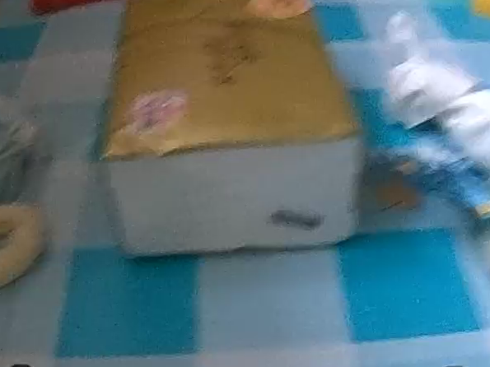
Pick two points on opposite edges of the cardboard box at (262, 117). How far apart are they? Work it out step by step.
Actual span ≈ 9.6 cm
Endpoints: (106, 126), (354, 112)
Apparent span = √((354 - 106)² + (126 - 112)²) = 248 px
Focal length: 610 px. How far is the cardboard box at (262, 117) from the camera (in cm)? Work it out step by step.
Depth = focal length · actual span / apparent span = 610 · 9.6 / 248 = 23.6 cm
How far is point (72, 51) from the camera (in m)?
0.396
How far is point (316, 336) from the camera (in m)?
0.234
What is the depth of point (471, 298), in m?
0.243
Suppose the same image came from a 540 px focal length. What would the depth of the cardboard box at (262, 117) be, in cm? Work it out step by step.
Depth = focal length · actual span / apparent span = 540 · 9.6 / 248 = 20.9 cm
